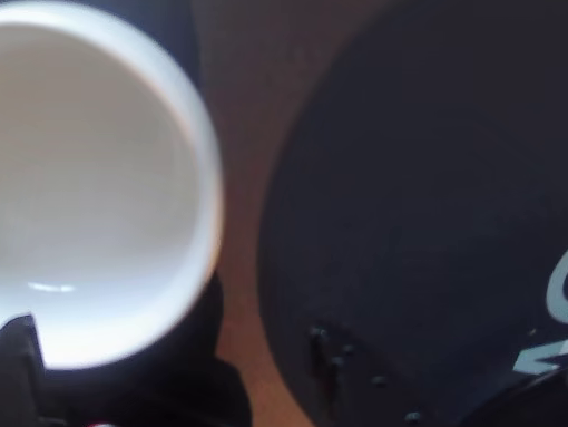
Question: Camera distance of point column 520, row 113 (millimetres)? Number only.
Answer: 162

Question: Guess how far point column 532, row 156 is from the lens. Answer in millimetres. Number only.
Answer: 169

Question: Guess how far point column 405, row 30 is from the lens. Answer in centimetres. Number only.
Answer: 14.5

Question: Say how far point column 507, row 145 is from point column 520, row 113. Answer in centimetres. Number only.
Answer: 1.2

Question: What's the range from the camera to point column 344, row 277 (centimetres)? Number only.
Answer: 17.6

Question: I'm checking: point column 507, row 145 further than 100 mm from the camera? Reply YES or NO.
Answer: YES

